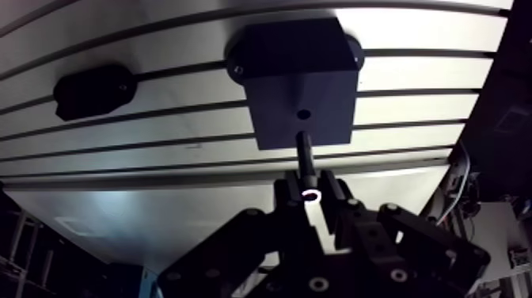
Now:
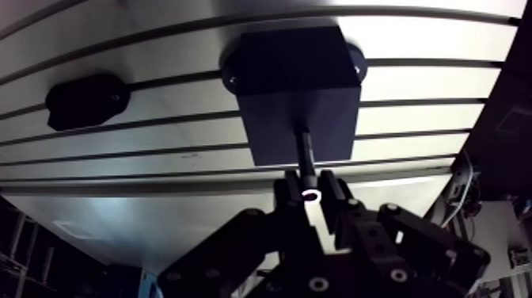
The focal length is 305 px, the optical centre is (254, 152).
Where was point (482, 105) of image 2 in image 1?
[476, 95]
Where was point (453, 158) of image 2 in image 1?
[450, 149]
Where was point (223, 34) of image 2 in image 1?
[228, 26]
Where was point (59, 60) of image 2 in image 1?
[68, 52]
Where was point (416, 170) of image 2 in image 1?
[414, 161]
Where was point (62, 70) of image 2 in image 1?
[70, 61]
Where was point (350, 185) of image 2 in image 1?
[350, 176]
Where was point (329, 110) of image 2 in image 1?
[329, 93]
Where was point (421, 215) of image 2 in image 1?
[420, 209]
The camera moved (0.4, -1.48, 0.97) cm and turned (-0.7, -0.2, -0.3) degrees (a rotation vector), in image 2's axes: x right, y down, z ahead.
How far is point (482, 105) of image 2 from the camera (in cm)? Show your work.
Same point in image 1: (476, 95)
Lens distortion: too large to triangulate
Depth ≈ 25.8 cm
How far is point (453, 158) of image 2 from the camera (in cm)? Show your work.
Same point in image 1: (450, 149)
Lens distortion: too large to triangulate
Depth ≈ 33.9 cm
